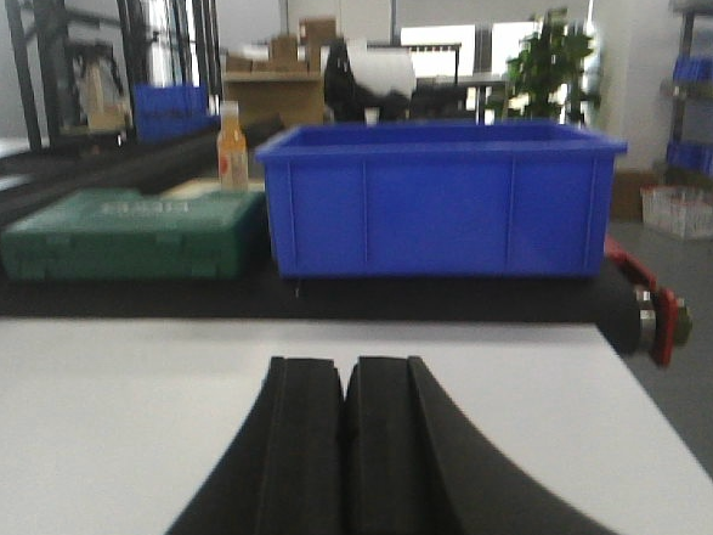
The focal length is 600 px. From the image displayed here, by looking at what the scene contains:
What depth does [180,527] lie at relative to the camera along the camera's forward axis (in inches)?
2.93

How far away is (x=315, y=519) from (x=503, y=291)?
2.473ft

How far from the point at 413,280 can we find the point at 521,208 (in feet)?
0.565

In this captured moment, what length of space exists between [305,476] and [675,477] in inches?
19.47

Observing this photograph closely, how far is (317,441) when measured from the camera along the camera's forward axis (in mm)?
91

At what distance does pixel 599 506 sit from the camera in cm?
45.9

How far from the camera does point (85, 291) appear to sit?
843 millimetres

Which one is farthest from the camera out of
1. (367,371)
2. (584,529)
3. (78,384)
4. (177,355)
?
(177,355)

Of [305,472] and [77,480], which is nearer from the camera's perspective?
[305,472]

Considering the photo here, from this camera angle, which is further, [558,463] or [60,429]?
[60,429]

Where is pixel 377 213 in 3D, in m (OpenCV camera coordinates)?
(0.027, -0.072, 0.795)

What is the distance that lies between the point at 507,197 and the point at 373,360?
681 mm

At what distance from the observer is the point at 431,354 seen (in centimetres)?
70.3

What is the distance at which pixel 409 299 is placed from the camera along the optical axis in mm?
803

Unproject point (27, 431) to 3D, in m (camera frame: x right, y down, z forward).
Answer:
(-0.310, 0.154, 0.572)

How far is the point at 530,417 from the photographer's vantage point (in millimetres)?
571

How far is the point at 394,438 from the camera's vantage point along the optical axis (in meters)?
0.093

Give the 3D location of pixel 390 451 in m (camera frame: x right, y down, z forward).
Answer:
(0.005, 0.027, 0.090)

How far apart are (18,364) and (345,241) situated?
0.420 meters

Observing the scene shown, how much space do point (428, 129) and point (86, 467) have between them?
779 mm

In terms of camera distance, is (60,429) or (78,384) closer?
(60,429)

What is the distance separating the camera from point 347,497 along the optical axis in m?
0.082

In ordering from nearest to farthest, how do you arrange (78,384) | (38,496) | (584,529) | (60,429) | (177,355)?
1. (584,529)
2. (38,496)
3. (60,429)
4. (78,384)
5. (177,355)
